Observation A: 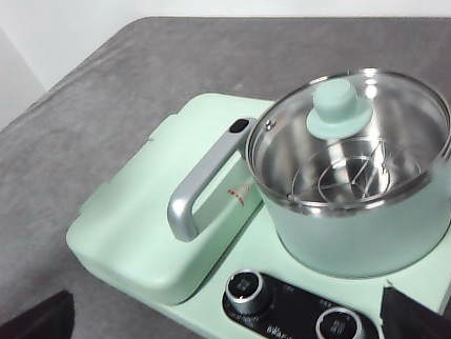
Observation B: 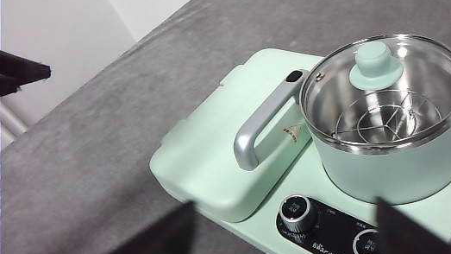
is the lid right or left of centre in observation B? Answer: Right
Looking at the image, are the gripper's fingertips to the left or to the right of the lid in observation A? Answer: Left
